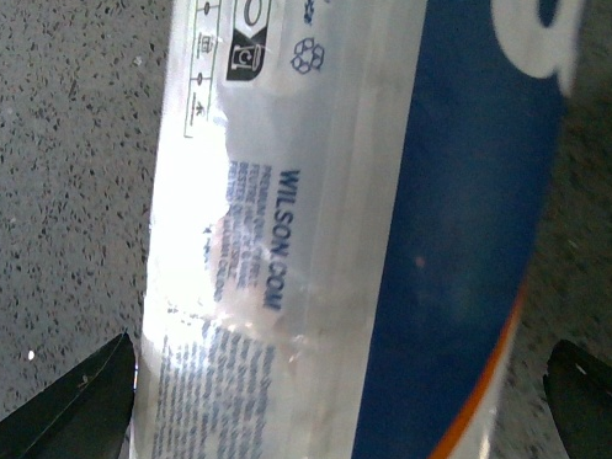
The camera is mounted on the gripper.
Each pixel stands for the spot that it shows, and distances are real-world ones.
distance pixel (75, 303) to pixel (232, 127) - 0.144 meters
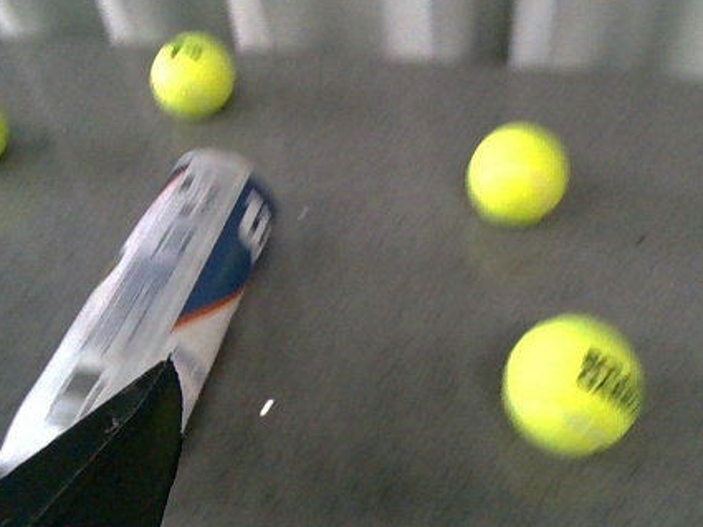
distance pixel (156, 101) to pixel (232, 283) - 0.318 meters
